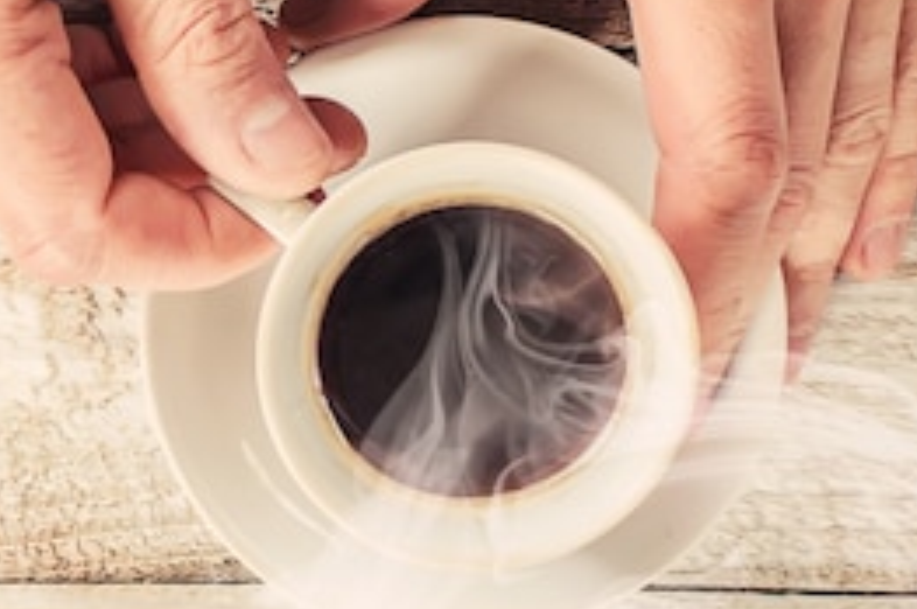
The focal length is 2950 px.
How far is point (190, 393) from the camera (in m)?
0.643
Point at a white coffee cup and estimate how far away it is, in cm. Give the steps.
Position in the image: (474, 355)
Edges: (271, 281), (684, 432)
Apparent span = √((684 - 271)² + (432 - 281)²) = 440 px
Real span ≈ 9.3 cm
Depth = focal length · real span / apparent span = 2950 · 9.3 / 440 = 62.4 cm
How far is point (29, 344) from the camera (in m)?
0.687
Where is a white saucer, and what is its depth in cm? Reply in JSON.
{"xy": [222, 348], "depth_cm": 64.8}
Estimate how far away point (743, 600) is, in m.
0.687
